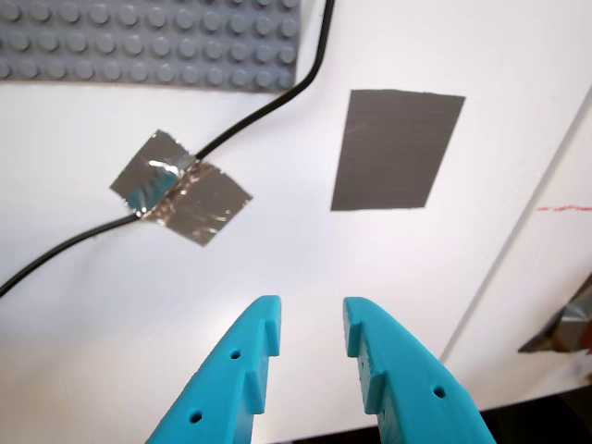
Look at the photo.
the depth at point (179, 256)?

15.4 centimeters

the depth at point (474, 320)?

23.0 centimeters

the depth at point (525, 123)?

14.6 centimeters

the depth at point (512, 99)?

13.8 centimeters

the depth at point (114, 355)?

18.5 centimeters

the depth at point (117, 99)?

11.5 centimeters

